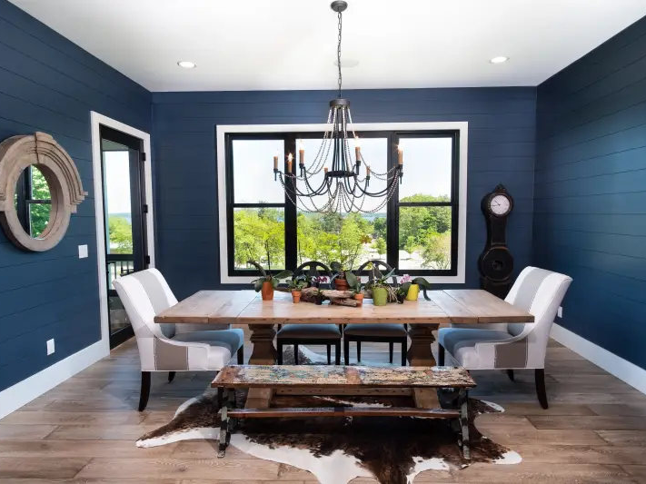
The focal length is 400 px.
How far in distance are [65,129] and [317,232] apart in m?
2.61

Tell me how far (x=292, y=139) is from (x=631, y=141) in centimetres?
315

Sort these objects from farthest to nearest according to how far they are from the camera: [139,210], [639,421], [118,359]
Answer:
[139,210] → [118,359] → [639,421]

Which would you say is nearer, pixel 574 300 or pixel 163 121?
pixel 574 300

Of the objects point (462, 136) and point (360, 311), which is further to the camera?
point (462, 136)

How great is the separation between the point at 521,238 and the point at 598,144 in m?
1.40

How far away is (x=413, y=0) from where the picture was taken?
8.66ft

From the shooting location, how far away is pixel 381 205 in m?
4.59

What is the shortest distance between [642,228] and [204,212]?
13.5 ft

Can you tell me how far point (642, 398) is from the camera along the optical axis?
2.74 meters

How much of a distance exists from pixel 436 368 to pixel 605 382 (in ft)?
5.43

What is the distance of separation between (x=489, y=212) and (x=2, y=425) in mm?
4438

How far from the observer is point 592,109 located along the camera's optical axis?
3.49 meters

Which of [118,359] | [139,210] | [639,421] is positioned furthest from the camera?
[139,210]

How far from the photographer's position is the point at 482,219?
4532mm

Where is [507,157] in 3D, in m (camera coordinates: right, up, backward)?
(2.08, 0.95, -4.49)

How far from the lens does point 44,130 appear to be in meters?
2.99

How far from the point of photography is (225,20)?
9.61 ft

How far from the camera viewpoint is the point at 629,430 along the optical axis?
2.33m

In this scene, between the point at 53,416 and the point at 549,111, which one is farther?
the point at 549,111

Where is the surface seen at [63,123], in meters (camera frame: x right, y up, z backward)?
(-2.05, 0.93, -3.19)

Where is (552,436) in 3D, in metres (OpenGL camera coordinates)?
(1.32, -1.11, -2.28)

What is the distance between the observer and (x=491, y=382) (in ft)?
9.92
